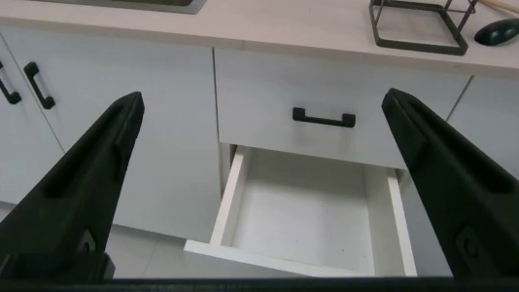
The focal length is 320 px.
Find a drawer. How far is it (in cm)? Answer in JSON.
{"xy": [312, 220], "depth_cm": 70.7}
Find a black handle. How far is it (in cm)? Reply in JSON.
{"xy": [31, 69], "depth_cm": 58.1}
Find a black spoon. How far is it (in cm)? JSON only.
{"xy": [503, 29], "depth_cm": 45.0}
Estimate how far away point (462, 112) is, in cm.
49.0
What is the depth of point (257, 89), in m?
0.529
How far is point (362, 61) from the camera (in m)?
0.445
